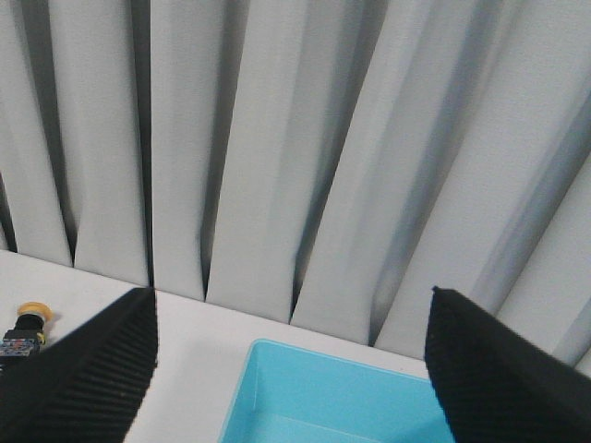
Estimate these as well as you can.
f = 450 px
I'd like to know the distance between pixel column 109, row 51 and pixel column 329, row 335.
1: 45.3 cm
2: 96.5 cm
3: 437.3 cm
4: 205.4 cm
1: 45.3 cm

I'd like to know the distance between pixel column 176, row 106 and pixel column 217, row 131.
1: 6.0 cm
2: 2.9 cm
1: 6.0 cm

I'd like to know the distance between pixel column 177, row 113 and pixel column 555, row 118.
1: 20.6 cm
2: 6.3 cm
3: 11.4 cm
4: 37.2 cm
4: 37.2 cm

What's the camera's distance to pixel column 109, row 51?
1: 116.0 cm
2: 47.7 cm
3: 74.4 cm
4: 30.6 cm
2: 47.7 cm

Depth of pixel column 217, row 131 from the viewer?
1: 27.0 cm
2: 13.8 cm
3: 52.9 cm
3: 52.9 cm

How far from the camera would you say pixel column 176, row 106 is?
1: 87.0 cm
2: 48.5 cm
2: 48.5 cm

